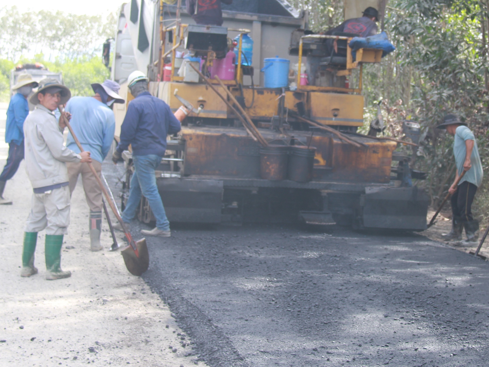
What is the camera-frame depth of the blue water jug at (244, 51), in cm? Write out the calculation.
Edges: (241, 33), (248, 65)
True span parallel to the image plane ≈ 39.3 cm
Apparent span = √((248 - 241)² + (65 - 33)²) = 33 px
Focal length ≈ 660 px
Depth = focal length · true span / apparent span = 660 · 39.3 / 33 = 786.0 cm
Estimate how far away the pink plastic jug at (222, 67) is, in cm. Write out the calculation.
Edges: (229, 50), (229, 80)
True span parallel to the image plane ≈ 33.7 cm
Apparent span = 80 - 50 = 30 px
Depth = focal length · true span / apparent span = 660 · 33.7 / 30 = 741.4 cm
